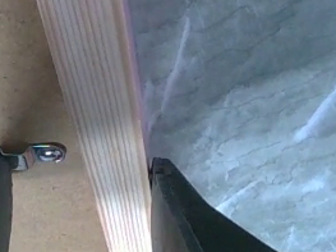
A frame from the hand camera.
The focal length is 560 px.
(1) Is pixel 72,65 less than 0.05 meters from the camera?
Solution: no
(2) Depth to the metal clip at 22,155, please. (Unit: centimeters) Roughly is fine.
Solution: 15 centimeters
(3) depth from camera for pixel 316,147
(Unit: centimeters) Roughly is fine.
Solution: 17 centimeters
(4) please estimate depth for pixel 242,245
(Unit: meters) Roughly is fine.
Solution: 0.09 meters
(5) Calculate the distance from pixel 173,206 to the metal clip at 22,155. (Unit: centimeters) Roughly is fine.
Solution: 6 centimeters
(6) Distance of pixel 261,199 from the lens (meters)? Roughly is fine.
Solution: 0.19 meters
